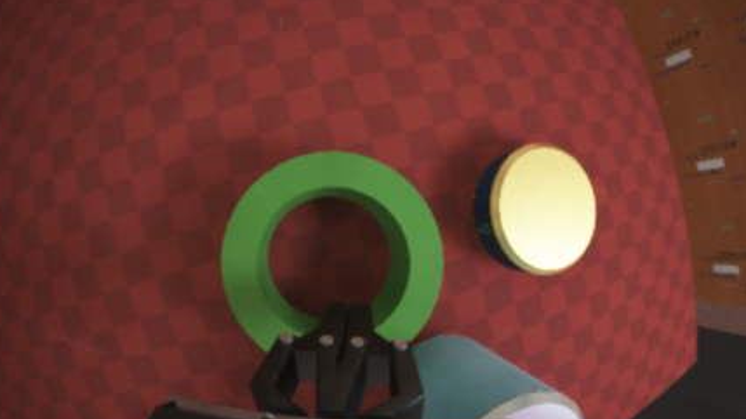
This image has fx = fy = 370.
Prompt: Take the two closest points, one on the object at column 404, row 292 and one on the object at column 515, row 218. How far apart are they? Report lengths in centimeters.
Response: 4.0 cm

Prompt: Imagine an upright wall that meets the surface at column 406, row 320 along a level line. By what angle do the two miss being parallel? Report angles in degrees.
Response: 90 degrees

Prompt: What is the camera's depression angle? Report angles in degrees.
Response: 80 degrees

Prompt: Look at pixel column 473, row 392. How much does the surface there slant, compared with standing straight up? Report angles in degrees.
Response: 0 degrees

